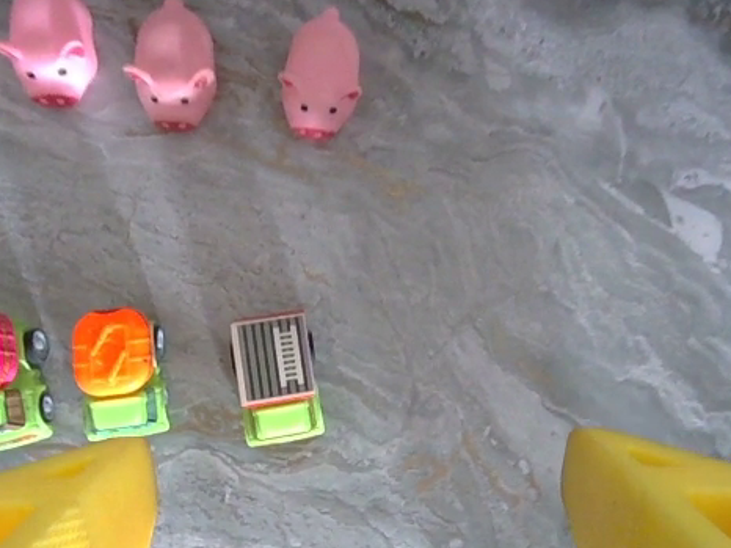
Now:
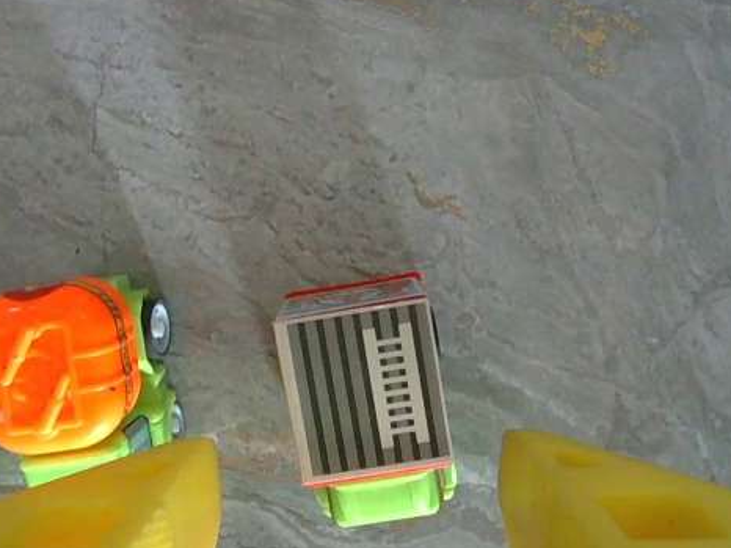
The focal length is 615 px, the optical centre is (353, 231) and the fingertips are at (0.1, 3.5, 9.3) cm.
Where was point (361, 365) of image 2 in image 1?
[271, 345]
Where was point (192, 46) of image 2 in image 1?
[186, 190]
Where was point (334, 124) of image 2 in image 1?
[262, 234]
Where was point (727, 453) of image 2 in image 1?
[472, 415]
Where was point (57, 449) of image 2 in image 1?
[114, 393]
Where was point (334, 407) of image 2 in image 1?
[258, 366]
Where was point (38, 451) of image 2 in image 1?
[104, 394]
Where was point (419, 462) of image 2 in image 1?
[299, 393]
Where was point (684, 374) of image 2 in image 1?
[448, 371]
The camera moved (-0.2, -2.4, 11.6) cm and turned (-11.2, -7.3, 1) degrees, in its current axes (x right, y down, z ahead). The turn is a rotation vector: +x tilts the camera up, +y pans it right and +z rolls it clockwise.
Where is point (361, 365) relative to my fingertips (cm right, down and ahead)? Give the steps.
Same point in image 1: (271, 345)
Lens distortion: small
Corrected for the turn = (271, 345) rotated by (11.2, 7.3, -1) degrees = (352, 224)
Parallax in y = 224 − 365 = -141 px
Pixels from centre = 224 − 231 = -7 px
Depth = (focal length × move down − pixels from centre × move ahead) ÷ parallax = (615 × (-2.4) − (-7) × 11.6) ÷ (-141) = (-1476 − (-81.2)) ÷ (-141) = -1394.8 ÷ (-141) = 9.9 cm
Right of the camera = (x − centre x) × depth ÷ focal length = (361 − 353) × 9.9 ÷ 615 = 0.1 cm
Down from the camera = (y − centre y) × depth ÷ focal length = (365 − 231) × 9.9 ÷ 615 = 2.2 cm
From the fingertips = (right, down, depth) − fingertips = (0.1, 2.2, 9.9) − (0.1, 3.5, 9.3) = (0.0, -1.3, 0.6) cm
Between the fingers? maybe
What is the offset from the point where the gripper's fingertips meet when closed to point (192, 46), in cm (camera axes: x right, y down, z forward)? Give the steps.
Same point in image 1: (186, 190)
Lens distortion: small
Corrected for the turn = (186, 190) rotated by (11.2, 7.3, -1) degrees = (262, 71)
Parallax in x = 262 − 192 = 70 px
Pixels from centre = 262 − 353 = -91 px
Depth = (focal length × move right − pixels from centre × move ahead) ÷ parallax = (615 × (-0.2) − (-91) × 11.6) ÷ 70 = (-123 − (-1055.6)) ÷ 70 = 932.6 ÷ 70 = 13.3 cm
Right of the camera = (x − centre x) × depth ÷ focal length = (192 − 353) × 13.3 ÷ 615 = -3.5 cm
Down from the camera = (y − centre y) × depth ÷ focal length = (46 − 231) × 13.3 ÷ 615 = -4.0 cm
From the fingertips = (right, down, depth) − fingertips = (-3.5, -4.0, 13.3) − (0.1, 3.5, 9.3) = (-3.6, -7.5, 4.0) cm
Between the fingers? no
